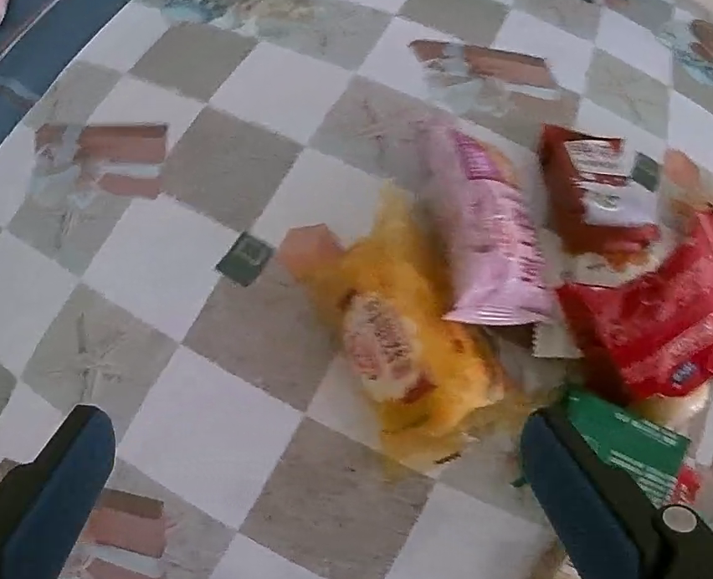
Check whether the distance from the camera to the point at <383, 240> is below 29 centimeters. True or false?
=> true
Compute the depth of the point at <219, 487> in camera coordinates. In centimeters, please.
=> Roughly 20.7 centimeters from the viewpoint.
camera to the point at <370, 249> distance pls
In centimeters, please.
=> It's about 20.2 centimeters away.
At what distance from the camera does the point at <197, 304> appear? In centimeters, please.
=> Roughly 23.4 centimeters.
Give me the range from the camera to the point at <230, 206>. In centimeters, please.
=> 25.2 centimeters, roughly.
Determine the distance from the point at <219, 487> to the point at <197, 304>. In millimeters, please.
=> Estimated: 85 millimeters.
